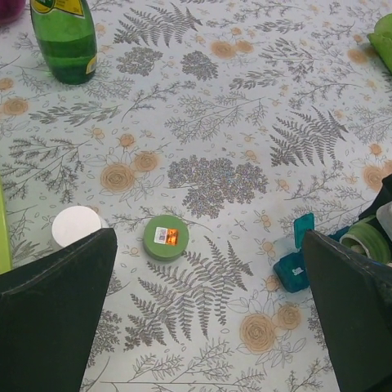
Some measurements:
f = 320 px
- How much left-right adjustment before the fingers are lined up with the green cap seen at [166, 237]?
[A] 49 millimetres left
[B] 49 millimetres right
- A
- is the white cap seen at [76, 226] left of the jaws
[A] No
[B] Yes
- B
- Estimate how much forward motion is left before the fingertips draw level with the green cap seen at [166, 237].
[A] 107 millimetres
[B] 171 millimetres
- A
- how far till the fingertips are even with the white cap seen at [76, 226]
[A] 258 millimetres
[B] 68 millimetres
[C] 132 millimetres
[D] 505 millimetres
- B
